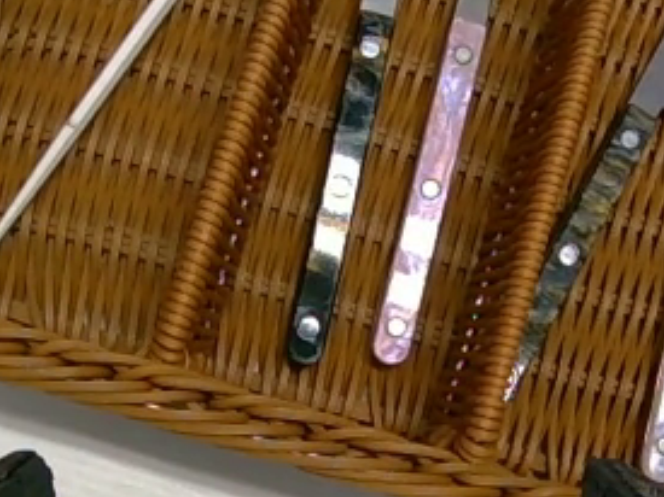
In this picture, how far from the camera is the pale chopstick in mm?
316 millimeters
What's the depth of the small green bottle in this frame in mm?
can't see any small green bottle
